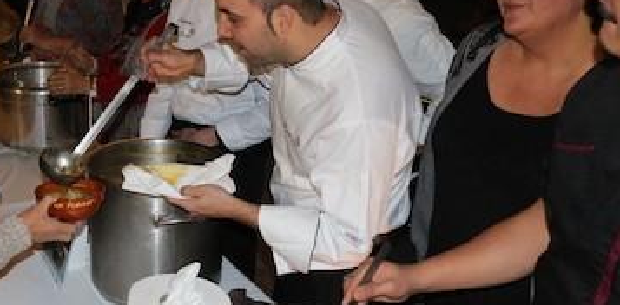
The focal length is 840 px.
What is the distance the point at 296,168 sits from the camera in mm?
2127

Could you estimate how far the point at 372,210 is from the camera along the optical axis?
1952mm

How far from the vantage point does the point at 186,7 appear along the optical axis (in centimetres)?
301

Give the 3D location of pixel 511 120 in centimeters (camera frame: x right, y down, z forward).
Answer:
(50, -8, 220)

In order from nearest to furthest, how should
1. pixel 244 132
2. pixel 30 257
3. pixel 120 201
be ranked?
pixel 120 201 → pixel 30 257 → pixel 244 132

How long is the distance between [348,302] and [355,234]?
0.92ft

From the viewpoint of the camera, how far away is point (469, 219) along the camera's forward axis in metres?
2.23

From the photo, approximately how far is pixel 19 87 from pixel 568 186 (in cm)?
191

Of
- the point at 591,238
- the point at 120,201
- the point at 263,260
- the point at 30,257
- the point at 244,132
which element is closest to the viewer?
the point at 591,238

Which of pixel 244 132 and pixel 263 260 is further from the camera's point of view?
pixel 263 260

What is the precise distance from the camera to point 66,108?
9.33 feet

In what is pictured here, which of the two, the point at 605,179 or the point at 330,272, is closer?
the point at 605,179

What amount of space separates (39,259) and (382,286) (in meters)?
1.05

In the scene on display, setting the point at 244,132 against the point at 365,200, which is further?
the point at 244,132

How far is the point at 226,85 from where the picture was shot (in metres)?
2.72

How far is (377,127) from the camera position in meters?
1.95

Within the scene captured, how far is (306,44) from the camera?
2.01m

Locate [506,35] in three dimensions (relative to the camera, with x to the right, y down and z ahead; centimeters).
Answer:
(52, -32, 235)

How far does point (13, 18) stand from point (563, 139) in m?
1.17

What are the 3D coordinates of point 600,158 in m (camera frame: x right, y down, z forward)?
(0.49, 0.01, 1.51)

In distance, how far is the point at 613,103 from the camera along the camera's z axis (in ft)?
5.04

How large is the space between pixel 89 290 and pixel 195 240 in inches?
15.1

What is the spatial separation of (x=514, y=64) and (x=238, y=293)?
3.18 ft
